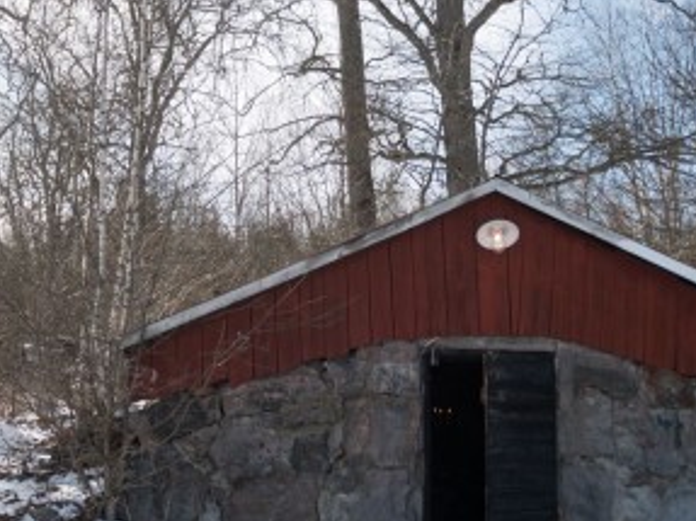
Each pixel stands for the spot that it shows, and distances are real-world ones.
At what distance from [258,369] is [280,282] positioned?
2.70 ft

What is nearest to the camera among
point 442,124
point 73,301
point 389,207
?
point 73,301

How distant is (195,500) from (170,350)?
4.35 ft

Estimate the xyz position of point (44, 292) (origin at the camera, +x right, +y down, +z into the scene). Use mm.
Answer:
(-2616, 264, 8290)

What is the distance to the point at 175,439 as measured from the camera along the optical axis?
8651 millimetres

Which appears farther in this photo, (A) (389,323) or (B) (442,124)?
(B) (442,124)

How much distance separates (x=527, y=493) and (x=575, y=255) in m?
2.13

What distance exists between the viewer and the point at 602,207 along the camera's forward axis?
21.1m

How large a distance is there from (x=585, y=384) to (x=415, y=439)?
5.33 ft

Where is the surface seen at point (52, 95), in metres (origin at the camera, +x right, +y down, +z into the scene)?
(-2.73, -1.52, 8.73)

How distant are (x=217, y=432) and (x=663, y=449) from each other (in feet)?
13.2

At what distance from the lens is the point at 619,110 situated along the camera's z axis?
1587 centimetres

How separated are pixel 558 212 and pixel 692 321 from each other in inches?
63.8

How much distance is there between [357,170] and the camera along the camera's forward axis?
13378mm

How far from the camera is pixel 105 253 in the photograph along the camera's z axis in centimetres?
867

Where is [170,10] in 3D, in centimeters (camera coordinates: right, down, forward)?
(-176, -248, 936)

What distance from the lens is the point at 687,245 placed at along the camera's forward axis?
53.2ft

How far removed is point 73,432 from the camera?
8.44m

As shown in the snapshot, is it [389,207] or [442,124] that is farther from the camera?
[389,207]

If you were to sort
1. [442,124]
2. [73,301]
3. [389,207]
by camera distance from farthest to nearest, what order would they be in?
[389,207]
[442,124]
[73,301]

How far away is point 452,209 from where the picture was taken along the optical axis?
339 inches

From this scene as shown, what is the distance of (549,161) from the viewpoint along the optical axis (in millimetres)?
13560

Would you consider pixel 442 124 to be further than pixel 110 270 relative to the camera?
Yes
